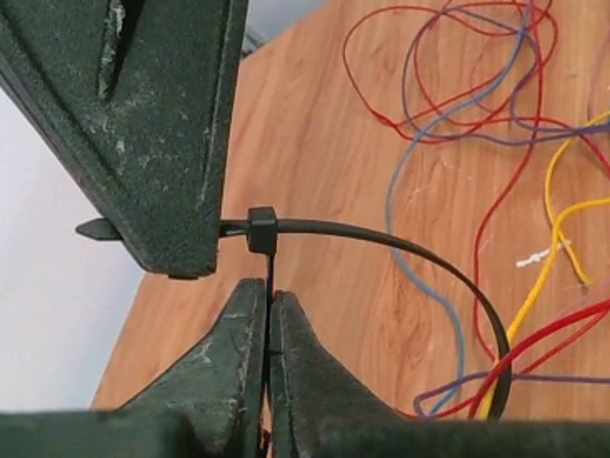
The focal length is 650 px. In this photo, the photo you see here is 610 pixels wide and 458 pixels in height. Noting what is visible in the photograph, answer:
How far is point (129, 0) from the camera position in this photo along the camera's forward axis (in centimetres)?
11.9

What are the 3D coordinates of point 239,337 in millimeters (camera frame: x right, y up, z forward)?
(-11, -18, 107)

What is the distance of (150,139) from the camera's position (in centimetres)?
11.7

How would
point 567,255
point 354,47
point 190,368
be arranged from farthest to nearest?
point 354,47 > point 567,255 > point 190,368

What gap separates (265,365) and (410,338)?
241mm

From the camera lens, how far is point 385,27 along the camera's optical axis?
53.8cm

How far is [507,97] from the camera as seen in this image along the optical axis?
1.235 feet

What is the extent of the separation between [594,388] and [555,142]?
134 millimetres

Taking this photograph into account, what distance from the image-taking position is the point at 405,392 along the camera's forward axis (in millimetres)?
314

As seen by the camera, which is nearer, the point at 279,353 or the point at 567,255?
the point at 279,353

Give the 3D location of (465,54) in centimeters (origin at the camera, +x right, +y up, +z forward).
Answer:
(10.5, 11.5, 43.3)

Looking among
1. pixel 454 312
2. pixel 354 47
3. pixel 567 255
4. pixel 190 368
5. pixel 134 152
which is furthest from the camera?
pixel 354 47

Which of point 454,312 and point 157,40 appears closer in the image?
point 157,40

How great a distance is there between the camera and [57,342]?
0.574 metres

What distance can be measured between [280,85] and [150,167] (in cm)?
53.0

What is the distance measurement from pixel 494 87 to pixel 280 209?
7.21 inches

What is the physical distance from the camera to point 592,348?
25.9cm

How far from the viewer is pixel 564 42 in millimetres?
369

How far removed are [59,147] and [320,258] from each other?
12.42 inches

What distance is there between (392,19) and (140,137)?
460 mm

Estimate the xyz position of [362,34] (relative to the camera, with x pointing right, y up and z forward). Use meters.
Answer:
(0.049, 0.169, 0.564)

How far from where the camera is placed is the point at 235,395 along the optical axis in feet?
0.276

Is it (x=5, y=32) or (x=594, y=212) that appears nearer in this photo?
(x=5, y=32)
